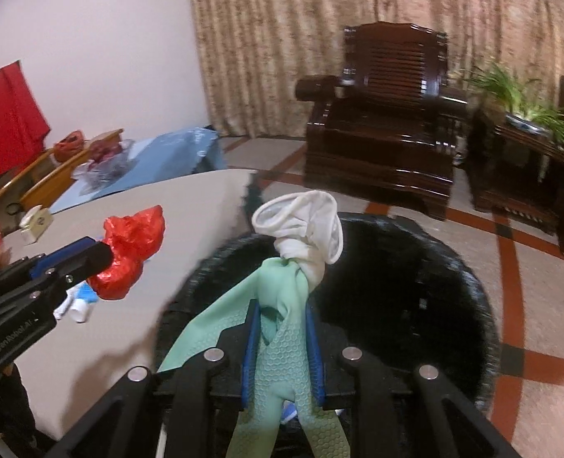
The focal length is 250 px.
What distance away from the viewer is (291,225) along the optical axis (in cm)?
12.3

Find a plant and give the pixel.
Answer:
(529, 96)

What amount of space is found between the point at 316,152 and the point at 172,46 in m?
1.905

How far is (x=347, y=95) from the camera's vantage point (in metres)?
1.490

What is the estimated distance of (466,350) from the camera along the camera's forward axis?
18.3 centimetres

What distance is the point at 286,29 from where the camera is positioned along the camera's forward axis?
63.77 inches

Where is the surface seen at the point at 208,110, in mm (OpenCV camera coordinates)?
(-796, -1294, 2477)

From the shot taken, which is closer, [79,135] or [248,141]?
[79,135]

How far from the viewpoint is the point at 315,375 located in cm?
7.1

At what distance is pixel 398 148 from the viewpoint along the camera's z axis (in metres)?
1.032

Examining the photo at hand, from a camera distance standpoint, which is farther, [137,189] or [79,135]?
[79,135]

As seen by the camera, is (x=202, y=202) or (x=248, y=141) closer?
(x=202, y=202)

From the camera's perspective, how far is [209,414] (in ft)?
0.167

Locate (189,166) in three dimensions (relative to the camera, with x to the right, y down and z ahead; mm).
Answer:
(-357, -244, 919)

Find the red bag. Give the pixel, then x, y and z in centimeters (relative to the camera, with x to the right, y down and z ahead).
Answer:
[129, 248], at (-11.5, 1.4, 16.6)

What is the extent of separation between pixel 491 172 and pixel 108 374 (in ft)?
5.078

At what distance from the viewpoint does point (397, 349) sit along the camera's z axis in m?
0.299

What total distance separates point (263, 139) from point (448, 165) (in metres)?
1.737

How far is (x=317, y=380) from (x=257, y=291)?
56 millimetres

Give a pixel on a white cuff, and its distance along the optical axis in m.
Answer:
(306, 232), 0.121 m
